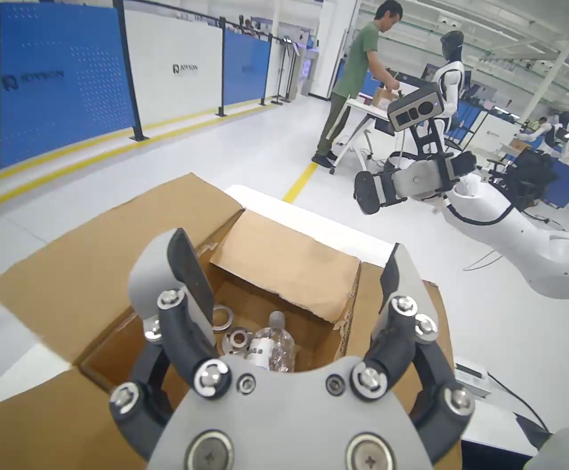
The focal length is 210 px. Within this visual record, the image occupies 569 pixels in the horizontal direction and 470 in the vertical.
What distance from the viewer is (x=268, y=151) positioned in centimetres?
250.7

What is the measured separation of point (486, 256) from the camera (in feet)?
5.846

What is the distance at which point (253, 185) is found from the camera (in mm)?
1928

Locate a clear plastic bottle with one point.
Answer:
(274, 345)

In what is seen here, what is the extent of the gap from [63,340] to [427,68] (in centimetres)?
612.4

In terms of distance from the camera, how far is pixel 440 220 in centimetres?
211.5

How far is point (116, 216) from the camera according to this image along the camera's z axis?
0.284 metres

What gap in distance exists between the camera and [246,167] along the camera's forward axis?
2.129 metres

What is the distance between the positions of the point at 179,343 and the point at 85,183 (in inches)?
78.43

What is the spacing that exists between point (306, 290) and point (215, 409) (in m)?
0.286

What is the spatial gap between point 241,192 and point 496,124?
491.9cm

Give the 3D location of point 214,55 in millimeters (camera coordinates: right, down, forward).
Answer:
(-836, -2118, 2427)

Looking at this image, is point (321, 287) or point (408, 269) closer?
point (408, 269)

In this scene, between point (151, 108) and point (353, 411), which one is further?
point (151, 108)

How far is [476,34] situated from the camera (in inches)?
142.54

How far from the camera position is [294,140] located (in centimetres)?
290.6

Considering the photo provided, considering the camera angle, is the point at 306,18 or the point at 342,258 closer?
the point at 342,258

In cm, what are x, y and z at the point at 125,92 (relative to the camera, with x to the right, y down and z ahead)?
(-137.5, -122.5, 175.3)
